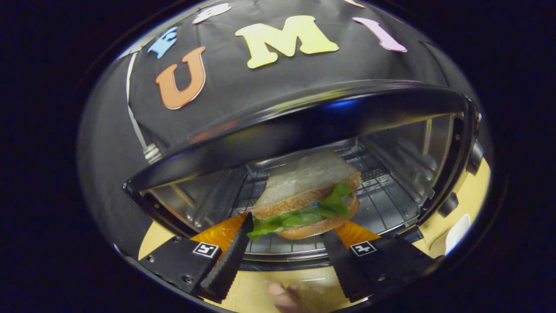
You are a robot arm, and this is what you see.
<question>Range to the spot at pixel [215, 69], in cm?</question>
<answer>~36.1 centimeters</answer>
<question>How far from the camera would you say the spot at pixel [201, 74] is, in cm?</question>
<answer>~36.7 centimeters</answer>
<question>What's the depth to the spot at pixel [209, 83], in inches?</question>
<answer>~15.0 inches</answer>
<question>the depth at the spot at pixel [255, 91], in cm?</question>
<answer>~40.3 centimeters</answer>
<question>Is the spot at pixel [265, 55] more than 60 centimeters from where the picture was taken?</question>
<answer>no</answer>
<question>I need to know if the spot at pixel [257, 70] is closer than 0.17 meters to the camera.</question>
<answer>no</answer>
